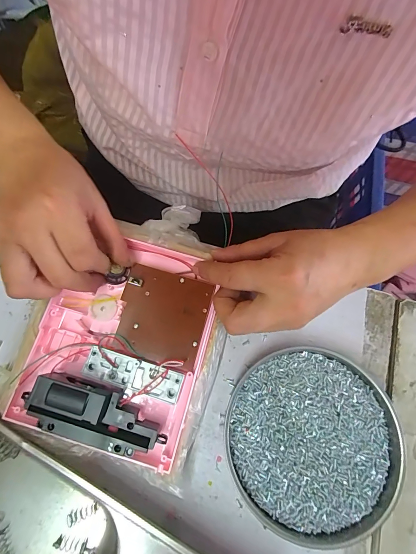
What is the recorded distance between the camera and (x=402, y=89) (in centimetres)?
19.6

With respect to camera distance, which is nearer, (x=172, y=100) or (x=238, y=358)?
(x=172, y=100)

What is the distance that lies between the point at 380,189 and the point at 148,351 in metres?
0.597

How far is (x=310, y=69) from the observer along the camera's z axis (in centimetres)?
20.4

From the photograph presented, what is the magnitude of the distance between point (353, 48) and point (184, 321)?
22.1 cm

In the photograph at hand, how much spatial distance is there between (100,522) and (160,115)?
12.53 inches

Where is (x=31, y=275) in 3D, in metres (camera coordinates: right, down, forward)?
(-0.121, -0.002, 0.210)

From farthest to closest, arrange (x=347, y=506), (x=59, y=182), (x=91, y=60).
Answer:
(x=347, y=506) > (x=91, y=60) > (x=59, y=182)

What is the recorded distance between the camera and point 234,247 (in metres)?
0.273

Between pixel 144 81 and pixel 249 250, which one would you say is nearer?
pixel 144 81

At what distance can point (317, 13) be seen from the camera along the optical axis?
0.582 ft

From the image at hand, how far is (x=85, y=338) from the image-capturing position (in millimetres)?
266

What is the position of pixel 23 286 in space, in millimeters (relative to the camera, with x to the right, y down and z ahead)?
(-124, 6, 206)

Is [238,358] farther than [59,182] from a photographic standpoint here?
Yes

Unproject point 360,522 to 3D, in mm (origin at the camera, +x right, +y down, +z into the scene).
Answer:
(113, 183, 251)

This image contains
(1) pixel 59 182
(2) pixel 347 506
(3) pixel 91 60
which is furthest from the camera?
(2) pixel 347 506

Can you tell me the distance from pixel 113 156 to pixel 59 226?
0.177 meters

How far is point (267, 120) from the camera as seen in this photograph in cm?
23.0

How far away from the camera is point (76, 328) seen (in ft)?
0.872

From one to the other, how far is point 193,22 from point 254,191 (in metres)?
0.195

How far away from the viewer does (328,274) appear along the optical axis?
9.65 inches

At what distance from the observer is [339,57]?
0.197 meters

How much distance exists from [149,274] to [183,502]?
187mm
